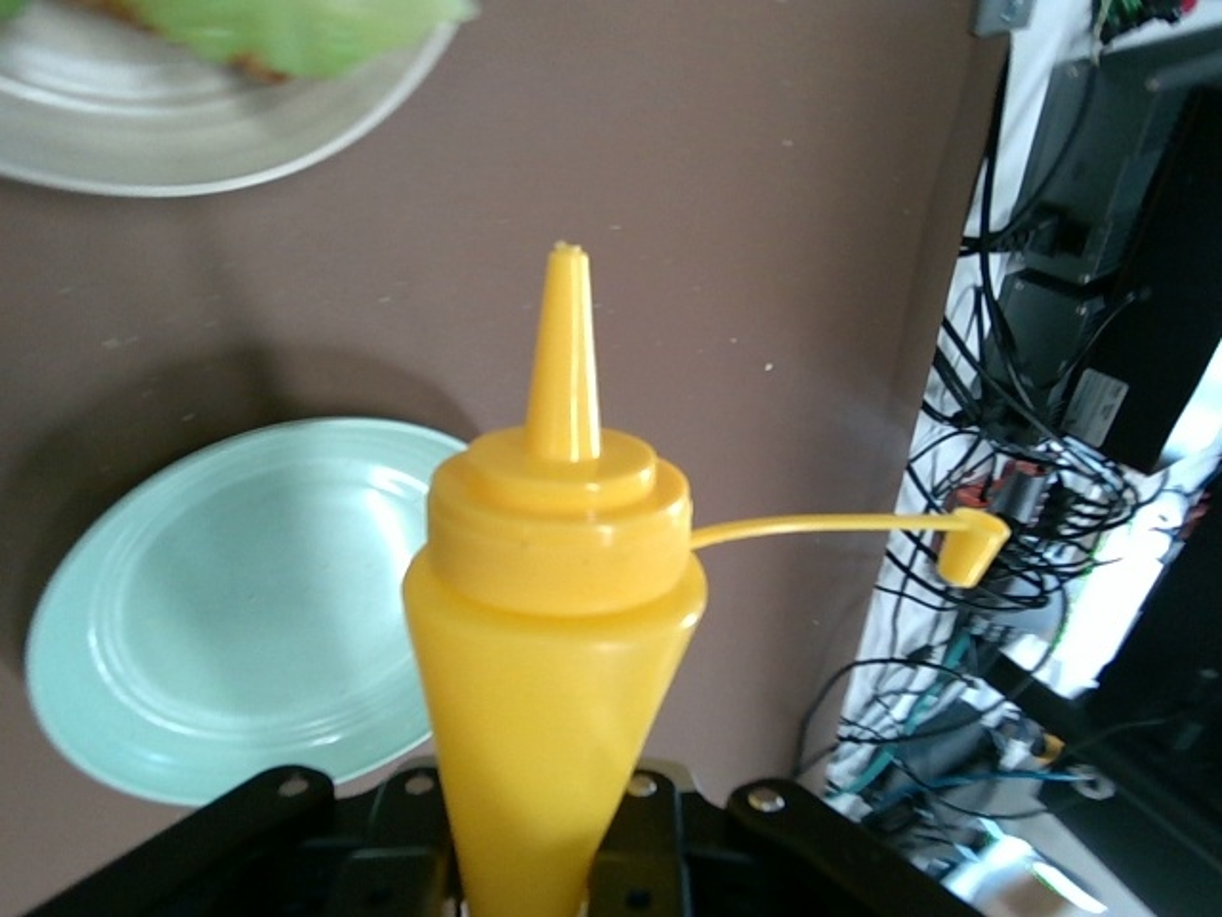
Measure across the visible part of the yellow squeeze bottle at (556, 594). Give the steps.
Physical span ≈ 3.5 cm
Opposite edges: (428, 542), (683, 647)
Span in the image = sqrt((683 - 428)^2 + (647 - 542)^2) = 276 px
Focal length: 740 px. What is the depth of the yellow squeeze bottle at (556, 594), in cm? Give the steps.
Distance = focal length * physical span / span in the image = 740 * 3.5 / 276 = 9.4 cm
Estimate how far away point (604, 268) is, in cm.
32.5
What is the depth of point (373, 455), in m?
0.297
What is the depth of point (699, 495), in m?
0.440
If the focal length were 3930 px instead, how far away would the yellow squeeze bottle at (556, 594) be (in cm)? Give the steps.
Distance = focal length * physical span / span in the image = 3930 * 3.5 / 276 = 49.8 cm
